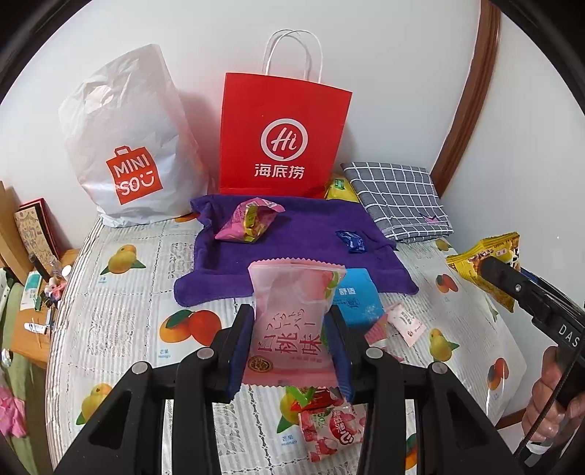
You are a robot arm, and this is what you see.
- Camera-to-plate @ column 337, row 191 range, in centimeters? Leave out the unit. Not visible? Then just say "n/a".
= n/a
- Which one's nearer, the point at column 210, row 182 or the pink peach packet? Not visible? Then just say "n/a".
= pink peach packet
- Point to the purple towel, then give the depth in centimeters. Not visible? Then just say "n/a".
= column 303, row 244, 39.9 centimeters
